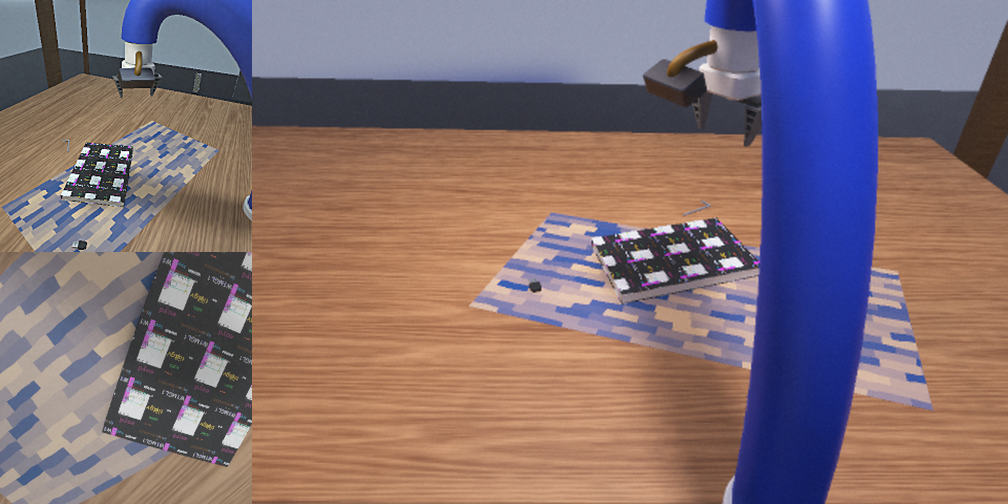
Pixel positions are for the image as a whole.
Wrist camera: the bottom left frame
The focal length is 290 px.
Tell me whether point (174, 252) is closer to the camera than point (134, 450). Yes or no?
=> yes
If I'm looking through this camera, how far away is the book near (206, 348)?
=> 28.9 centimeters
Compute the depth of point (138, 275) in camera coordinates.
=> 28.6 centimeters
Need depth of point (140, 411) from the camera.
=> 31.8 centimeters
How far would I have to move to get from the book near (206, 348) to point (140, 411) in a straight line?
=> 9.8 centimeters
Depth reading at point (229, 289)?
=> 26.7 centimeters
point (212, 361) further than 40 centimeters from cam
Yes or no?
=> no
